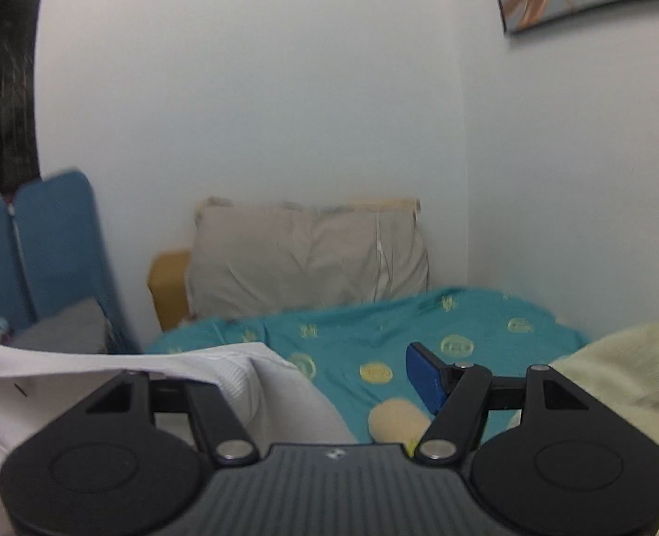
| the surface at 87,51 depth | 80.9 cm |
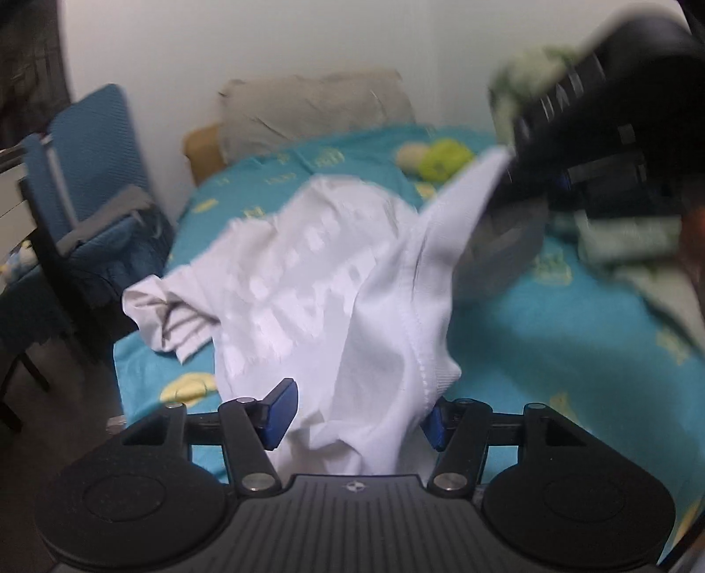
| the surface at 210,400 depth | 25.4 cm |
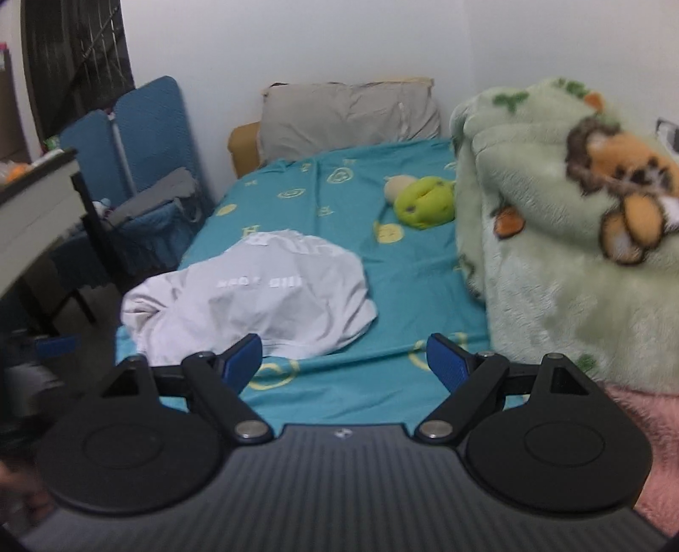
| the surface at 170,134 depth | 118.3 cm |
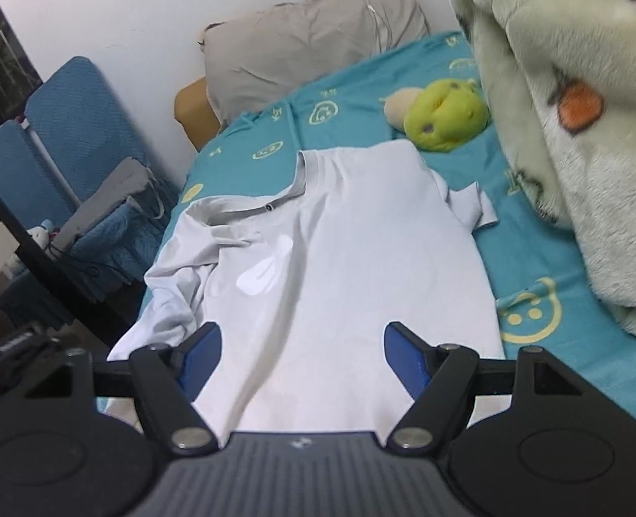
| the surface at 182,121 depth | 112.3 cm |
